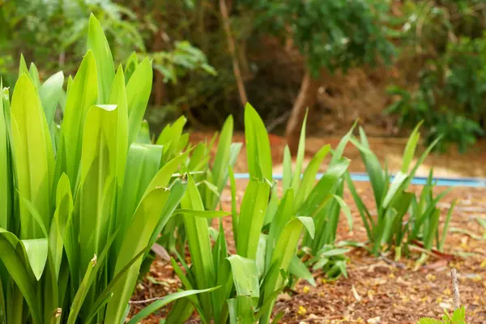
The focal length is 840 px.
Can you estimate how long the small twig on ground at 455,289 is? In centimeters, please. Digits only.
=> 8
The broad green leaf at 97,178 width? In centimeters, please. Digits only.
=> 7
